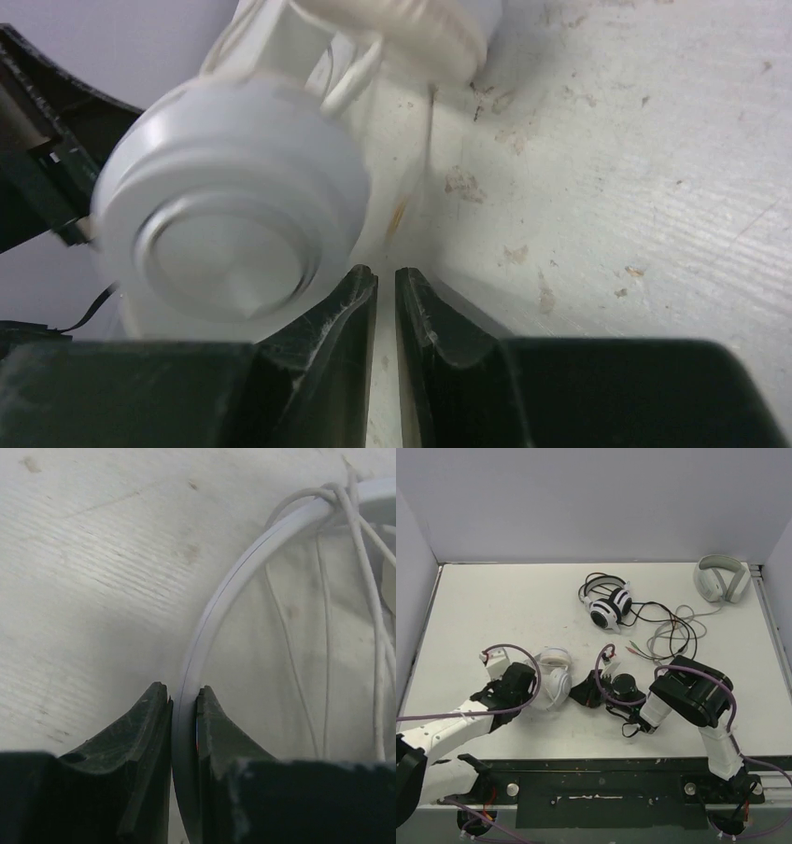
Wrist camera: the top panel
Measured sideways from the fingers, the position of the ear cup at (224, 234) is 4.2 centimetres left.
